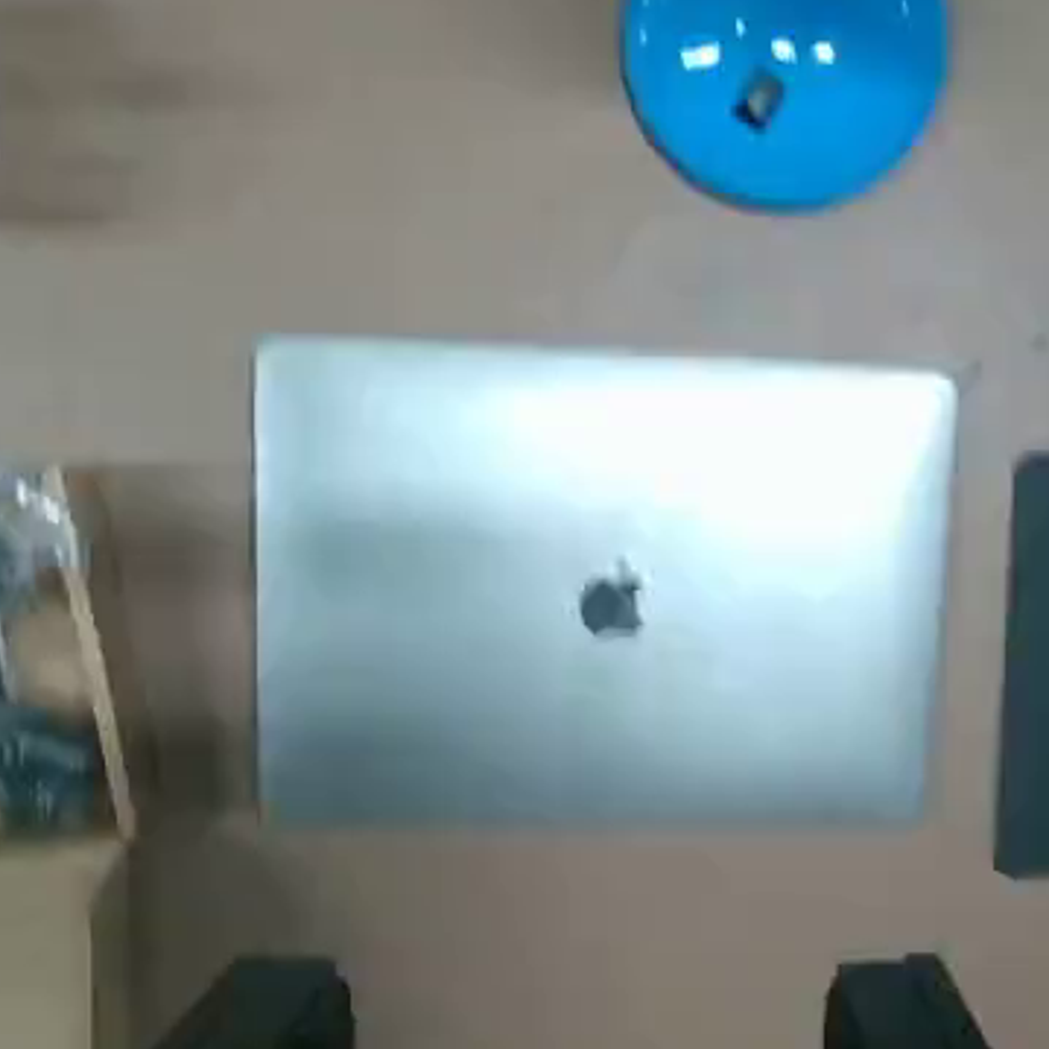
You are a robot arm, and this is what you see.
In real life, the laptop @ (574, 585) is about 30.7 centimeters long.
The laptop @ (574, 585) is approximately 21.1 centimeters in width.
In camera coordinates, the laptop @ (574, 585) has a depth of 50.3 centimeters.
